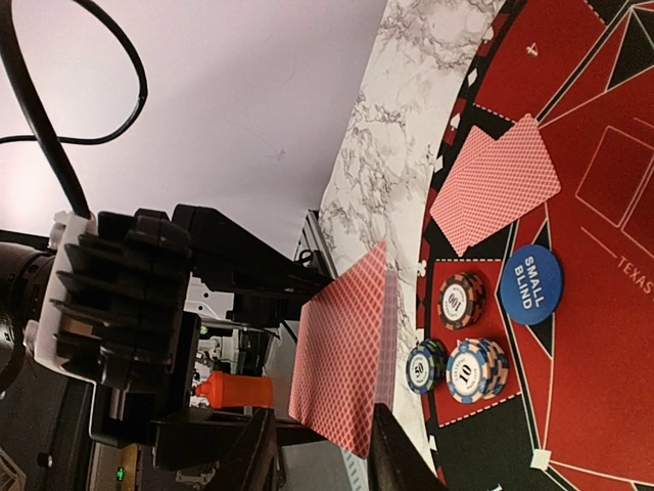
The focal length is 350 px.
d(the marble table at column 378, row 153, the spot at column 99, row 255): 0.403m
Euclidean the spot at column 511, row 31–the small blind marker at column 528, row 284: 0.193m
the small blind marker at column 528, row 284 camera distance: 0.186m
the marble table at column 378, row 153 depth: 0.426m
distance camera to the spot at column 43, row 421: 2.732m
more distant: the spot at column 371, row 101 or the spot at column 511, row 31: the spot at column 371, row 101
3D distance between the spot at column 224, row 30 and the spot at column 189, row 342: 0.496m
deeper object, the spot at column 189, row 342 vs the spot at column 99, row 255: the spot at column 189, row 342
